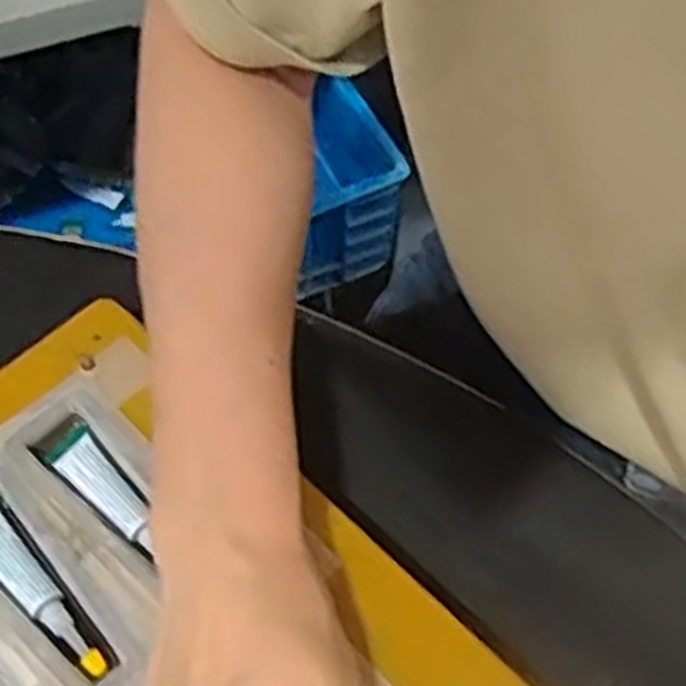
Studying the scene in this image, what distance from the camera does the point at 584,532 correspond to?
0.407 metres

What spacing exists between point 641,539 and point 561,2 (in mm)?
242

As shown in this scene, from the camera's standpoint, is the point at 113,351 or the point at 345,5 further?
the point at 113,351

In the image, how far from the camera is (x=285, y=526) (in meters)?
0.308

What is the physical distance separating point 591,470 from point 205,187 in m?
0.202

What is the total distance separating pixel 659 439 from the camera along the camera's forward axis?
0.341 m

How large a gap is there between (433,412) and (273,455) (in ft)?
0.493

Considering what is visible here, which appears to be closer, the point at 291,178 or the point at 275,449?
the point at 275,449

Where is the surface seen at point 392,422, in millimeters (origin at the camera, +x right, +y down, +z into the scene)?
(23, 37, 454)

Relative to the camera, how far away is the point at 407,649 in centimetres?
34.3

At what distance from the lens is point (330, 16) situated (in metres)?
0.323

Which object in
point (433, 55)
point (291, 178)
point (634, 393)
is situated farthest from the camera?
point (291, 178)

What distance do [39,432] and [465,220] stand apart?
185 millimetres

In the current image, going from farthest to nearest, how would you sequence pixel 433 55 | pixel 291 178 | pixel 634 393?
pixel 291 178 → pixel 634 393 → pixel 433 55

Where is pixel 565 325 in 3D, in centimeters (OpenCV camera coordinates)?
(7.8, -0.6, 34.6)

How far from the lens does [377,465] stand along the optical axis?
0.438 m

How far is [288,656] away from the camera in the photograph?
282 mm

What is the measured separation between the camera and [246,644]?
281 millimetres

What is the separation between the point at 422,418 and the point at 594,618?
4.64 inches

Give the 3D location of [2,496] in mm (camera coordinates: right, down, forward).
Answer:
(-129, 58, 373)

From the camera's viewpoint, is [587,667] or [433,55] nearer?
[433,55]

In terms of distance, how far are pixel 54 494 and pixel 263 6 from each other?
192 mm

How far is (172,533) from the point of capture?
0.306m
